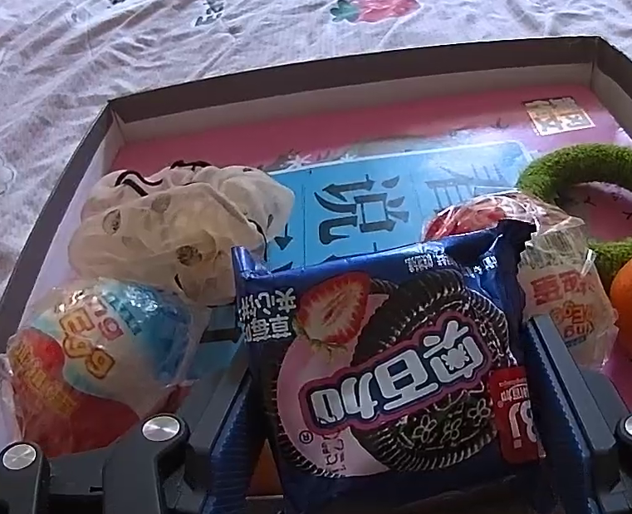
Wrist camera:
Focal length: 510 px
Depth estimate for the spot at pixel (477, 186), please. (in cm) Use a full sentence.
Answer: Relative to the camera, the spot at pixel (477, 186) sits at a depth of 22.1 centimetres.
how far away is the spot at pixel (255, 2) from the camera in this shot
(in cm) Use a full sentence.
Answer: Seen from the camera, the spot at pixel (255, 2) lies at a depth of 41.3 centimetres.
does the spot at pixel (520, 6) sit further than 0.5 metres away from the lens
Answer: no
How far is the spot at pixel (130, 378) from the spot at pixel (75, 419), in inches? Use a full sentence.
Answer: The distance of the spot at pixel (130, 378) from the spot at pixel (75, 419) is about 0.9 inches.
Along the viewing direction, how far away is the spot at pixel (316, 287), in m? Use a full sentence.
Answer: From the viewpoint of this photo, the spot at pixel (316, 287) is 0.100 metres away.
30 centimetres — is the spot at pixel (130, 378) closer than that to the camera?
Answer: yes
